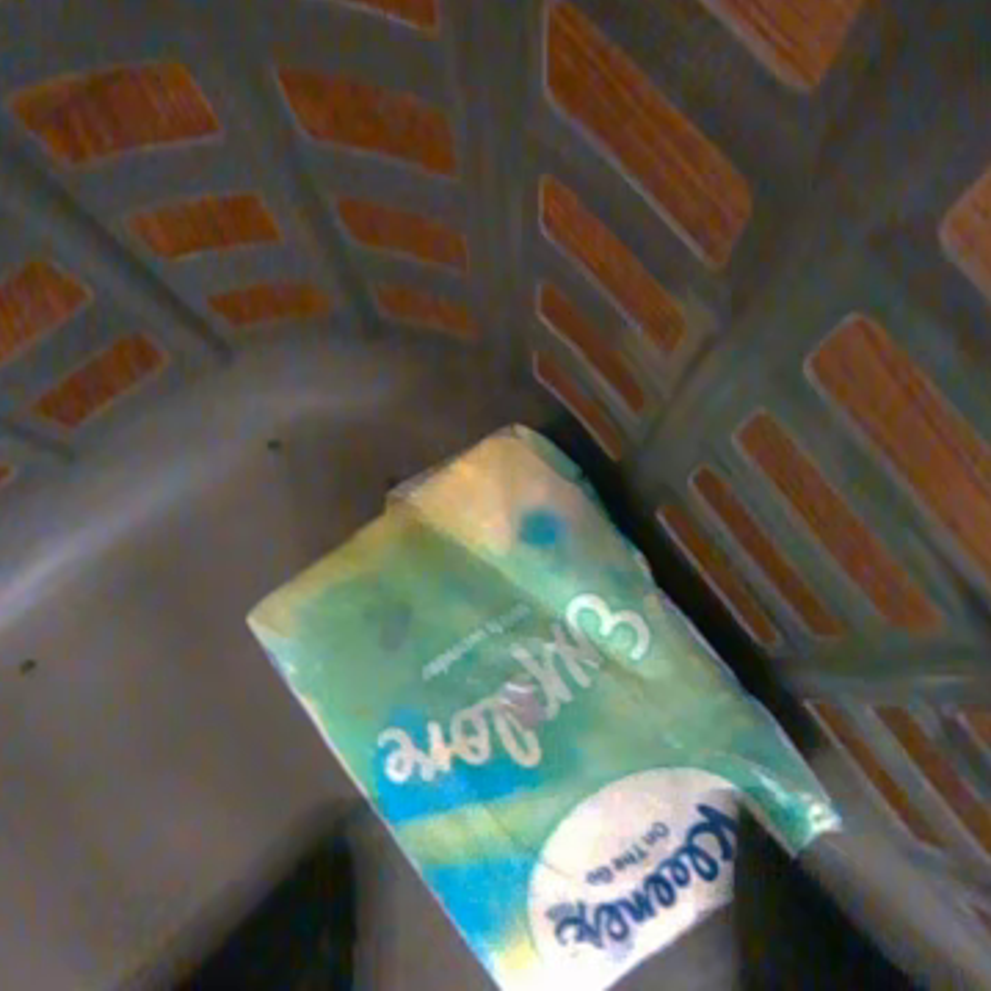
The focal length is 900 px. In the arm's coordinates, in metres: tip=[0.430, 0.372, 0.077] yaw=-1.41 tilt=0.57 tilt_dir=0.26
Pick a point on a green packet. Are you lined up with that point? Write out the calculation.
Green packet: at (550, 738)
Going straight down, the gripper lands at: (561, 758)
Gap right in the picture ≈ -0.002 m
Gap up in the picture ≈ 0.002 m
Picture right, in the arm's axes = (cos(yaw), sin(yaw)) = (cos(-1.41), sin(-1.41)) = (0.160, -0.987)
Picture up, in the arm's axes = (-sin(yaw), cos(yaw)) = (0.987, 0.160)
Move = gap right × picture right + gap up × picture up = -0.002 × (0.160, -0.987) + 0.002 × (0.987, 0.160) = (0.002, 0.002) m
New position = tip + move = (0.430, 0.372) + (0.002, 0.002) = (0.432, 0.374) m
Length of the move = √(0.002² + 0.002²) = 0.003 m
Lined up (within 0.02 m)? 0.003 < 0.02, so yes
